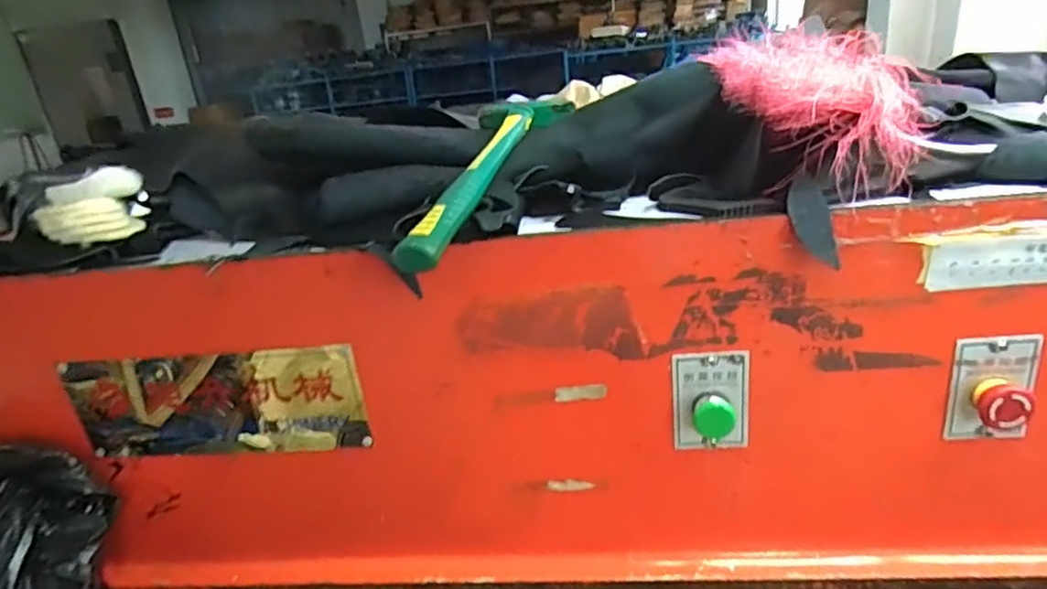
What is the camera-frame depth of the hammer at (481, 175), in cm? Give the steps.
Edges: (547, 101), (397, 269)
Real span across the view ~ 19.3 cm
Span in pixels = sqrt((547 - 397)**2 + (269 - 101)**2) = 225 px
Focal length ~ 640 px
Distance = focal length * real span / span in pixels = 640 * 19.3 / 225 = 54.9 cm
